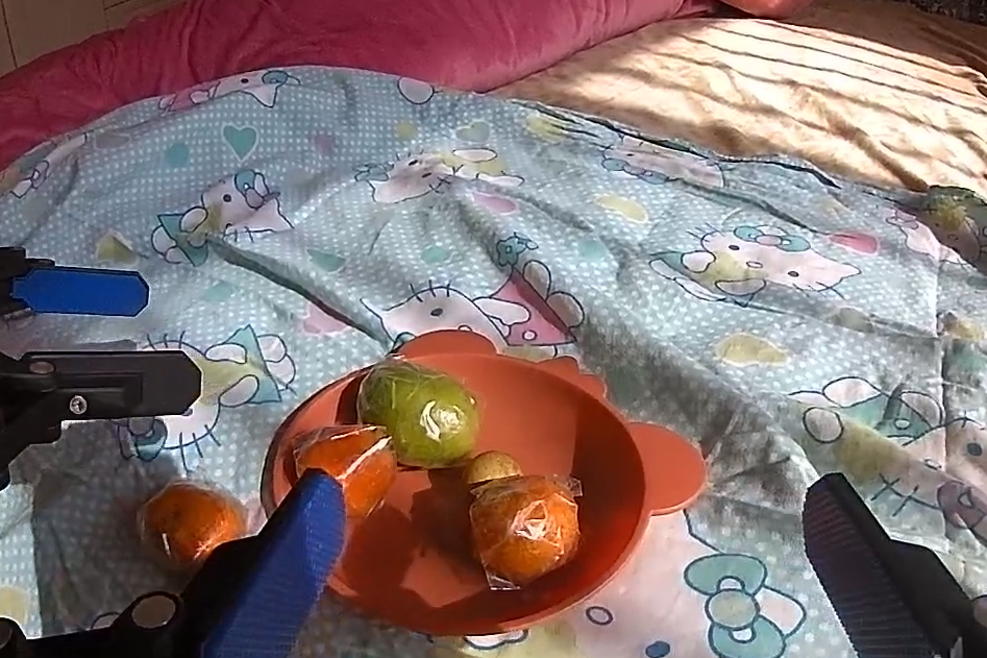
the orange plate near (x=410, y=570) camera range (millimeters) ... 218
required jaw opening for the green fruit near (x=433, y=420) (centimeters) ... 5.1
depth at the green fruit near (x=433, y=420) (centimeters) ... 24.7
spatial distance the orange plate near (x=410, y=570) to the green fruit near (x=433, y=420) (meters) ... 0.060
